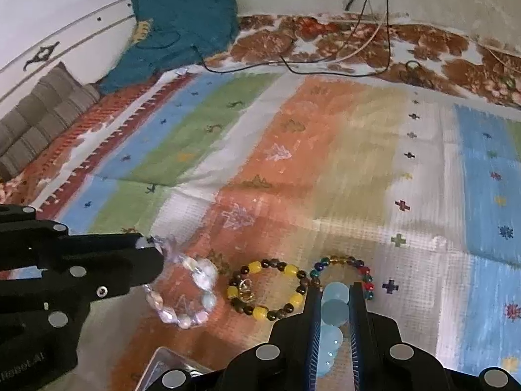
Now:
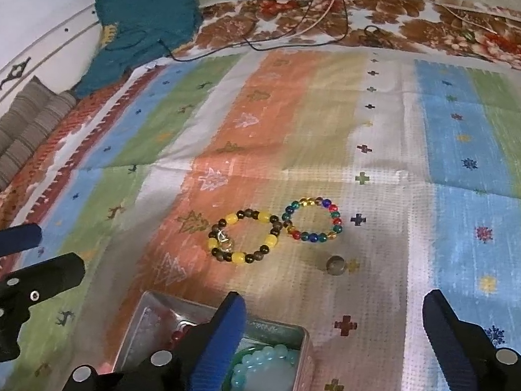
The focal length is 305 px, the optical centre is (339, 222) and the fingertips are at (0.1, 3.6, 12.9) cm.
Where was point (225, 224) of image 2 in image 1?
[247, 272]
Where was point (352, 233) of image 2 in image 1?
[383, 301]
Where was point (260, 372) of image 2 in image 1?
out of view
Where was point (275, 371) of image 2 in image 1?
out of view
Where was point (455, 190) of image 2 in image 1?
[490, 263]
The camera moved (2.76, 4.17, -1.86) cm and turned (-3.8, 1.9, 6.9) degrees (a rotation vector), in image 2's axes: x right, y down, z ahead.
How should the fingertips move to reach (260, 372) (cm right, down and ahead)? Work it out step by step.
Same point in image 1: out of view, so can't triangulate
Estimated depth ~ 22.6 cm
Right of the camera ~ -6.6 cm
Down from the camera ~ 12.6 cm
From the fingertips = (right, down, depth) - fingertips = (-6.6, 12.6, 22.6) - (0.1, 3.6, 12.9) = (-6.7, 9.0, 9.7) cm
Between the fingers? no
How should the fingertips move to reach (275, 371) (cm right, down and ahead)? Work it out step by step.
Same point in image 1: out of view, so can't triangulate
Estimated depth ~ 22.6 cm
Right of the camera ~ -5.3 cm
Down from the camera ~ 12.3 cm
From the fingertips = (right, down, depth) - fingertips = (-5.3, 12.3, 22.6) - (0.1, 3.6, 12.9) = (-5.4, 8.7, 9.7) cm
Between the fingers? no
